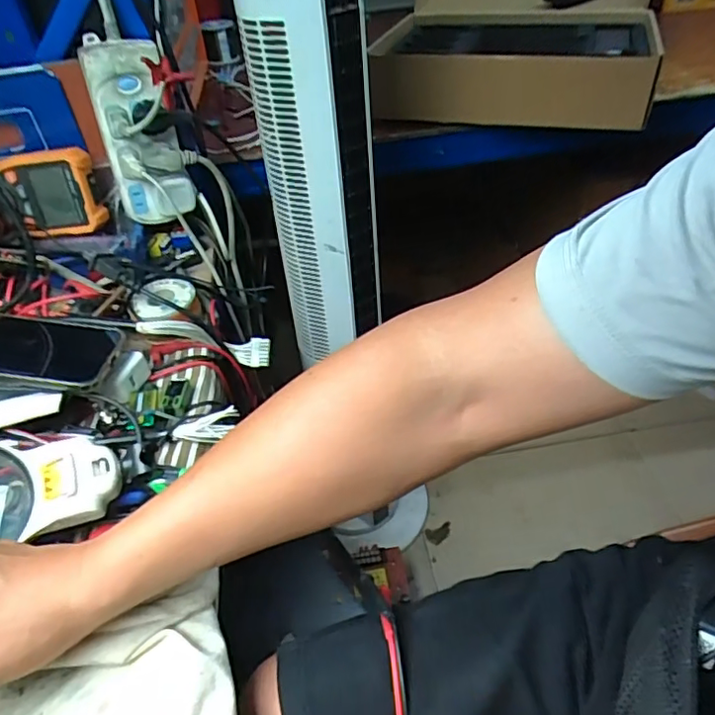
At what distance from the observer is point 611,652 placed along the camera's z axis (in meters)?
0.381

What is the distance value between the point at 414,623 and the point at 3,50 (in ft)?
2.227

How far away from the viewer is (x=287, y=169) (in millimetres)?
622

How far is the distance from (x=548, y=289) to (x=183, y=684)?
297 mm

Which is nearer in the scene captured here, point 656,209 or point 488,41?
point 656,209

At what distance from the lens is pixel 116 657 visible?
332 millimetres

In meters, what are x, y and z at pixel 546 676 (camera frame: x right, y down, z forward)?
(0.124, 0.209, 0.376)

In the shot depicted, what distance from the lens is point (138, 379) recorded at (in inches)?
20.10

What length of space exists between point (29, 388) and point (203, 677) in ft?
0.861

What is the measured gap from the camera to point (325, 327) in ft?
2.608

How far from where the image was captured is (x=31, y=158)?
1.847 ft

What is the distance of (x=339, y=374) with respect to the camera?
12.10 inches

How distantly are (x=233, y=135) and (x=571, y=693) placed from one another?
71.3cm

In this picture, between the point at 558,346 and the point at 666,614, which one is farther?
the point at 666,614

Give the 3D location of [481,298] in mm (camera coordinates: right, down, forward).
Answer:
(64, -31, 299)

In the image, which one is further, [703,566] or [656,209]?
[703,566]

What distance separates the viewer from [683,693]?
322 millimetres

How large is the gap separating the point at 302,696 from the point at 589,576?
224mm

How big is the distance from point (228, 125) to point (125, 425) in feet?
1.527

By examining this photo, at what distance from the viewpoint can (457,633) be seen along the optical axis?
0.400m

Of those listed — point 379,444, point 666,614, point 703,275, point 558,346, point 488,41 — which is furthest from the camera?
point 488,41

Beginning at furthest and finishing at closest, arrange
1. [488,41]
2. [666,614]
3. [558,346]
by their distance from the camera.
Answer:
[488,41] → [666,614] → [558,346]

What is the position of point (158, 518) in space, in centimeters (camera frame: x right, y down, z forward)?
(-10.8, 8.7, 31.0)
